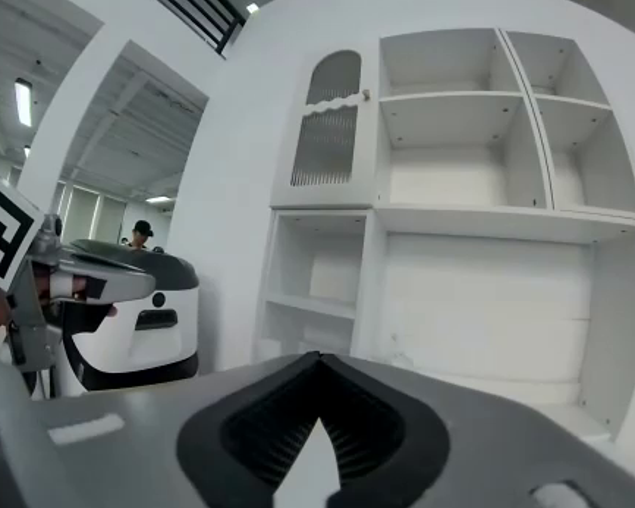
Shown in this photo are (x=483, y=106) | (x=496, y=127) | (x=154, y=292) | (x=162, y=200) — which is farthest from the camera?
(x=162, y=200)

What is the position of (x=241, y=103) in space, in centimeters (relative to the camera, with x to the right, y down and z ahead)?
(-48.4, -94.7, 119.1)

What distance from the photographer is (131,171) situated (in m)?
3.392

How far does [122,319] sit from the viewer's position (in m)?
0.547

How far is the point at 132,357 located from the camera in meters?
0.566

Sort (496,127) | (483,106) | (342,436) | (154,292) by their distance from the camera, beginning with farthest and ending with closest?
(154,292)
(496,127)
(483,106)
(342,436)

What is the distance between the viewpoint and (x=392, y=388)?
0.073 m

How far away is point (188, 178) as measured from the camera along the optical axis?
4.371 feet

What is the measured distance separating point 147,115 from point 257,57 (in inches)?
63.28

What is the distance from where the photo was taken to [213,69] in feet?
4.592

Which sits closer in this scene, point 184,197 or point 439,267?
point 439,267

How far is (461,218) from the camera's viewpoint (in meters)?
0.448

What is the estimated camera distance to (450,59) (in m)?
0.541

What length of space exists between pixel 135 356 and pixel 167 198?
203.15 inches

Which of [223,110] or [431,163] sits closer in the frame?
[431,163]

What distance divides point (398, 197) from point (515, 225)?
36.6 centimetres

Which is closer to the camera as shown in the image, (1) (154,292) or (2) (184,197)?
(1) (154,292)

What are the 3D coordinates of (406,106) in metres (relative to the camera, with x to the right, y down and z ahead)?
(0.243, -0.401, 0.508)

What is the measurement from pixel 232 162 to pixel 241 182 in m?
0.180

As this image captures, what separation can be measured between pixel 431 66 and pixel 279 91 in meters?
0.795

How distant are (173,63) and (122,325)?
1.716 meters

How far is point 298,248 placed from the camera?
0.717 metres

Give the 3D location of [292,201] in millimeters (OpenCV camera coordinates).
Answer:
(-66, -138, 572)
